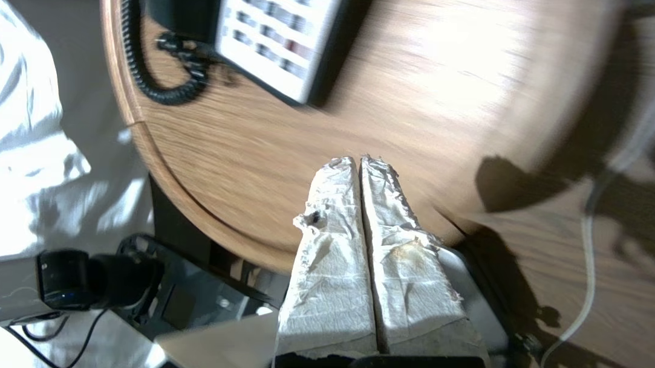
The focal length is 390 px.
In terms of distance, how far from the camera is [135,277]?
57.7cm

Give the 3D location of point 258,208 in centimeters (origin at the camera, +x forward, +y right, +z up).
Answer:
(31.4, -5.5, -1.9)

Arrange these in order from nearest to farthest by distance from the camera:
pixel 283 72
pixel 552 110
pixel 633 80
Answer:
pixel 552 110, pixel 283 72, pixel 633 80

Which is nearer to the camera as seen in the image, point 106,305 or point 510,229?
point 106,305

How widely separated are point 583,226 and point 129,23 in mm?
794

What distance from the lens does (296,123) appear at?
277 mm

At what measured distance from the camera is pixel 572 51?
0.179 m

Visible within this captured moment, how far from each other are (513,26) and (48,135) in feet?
2.181

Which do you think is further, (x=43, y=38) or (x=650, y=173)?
(x=650, y=173)

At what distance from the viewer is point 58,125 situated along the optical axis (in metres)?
0.603

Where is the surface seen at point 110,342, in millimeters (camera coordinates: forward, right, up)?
(620, -353, -259)

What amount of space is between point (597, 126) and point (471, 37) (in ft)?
2.063

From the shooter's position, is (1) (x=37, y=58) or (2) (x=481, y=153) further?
(1) (x=37, y=58)

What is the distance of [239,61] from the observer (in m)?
0.251

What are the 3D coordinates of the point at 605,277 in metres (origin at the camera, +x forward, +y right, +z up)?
(0.725, 0.527, -0.177)

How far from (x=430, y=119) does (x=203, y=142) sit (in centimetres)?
19.8

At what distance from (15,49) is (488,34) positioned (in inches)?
25.20

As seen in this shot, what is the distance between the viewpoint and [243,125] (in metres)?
0.306

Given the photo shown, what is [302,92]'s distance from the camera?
0.229m

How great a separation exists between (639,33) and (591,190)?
0.268 meters

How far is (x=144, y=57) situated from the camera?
350 mm

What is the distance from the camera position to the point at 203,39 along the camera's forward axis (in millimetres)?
262

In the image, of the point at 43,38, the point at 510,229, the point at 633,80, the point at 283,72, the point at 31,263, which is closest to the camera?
the point at 283,72
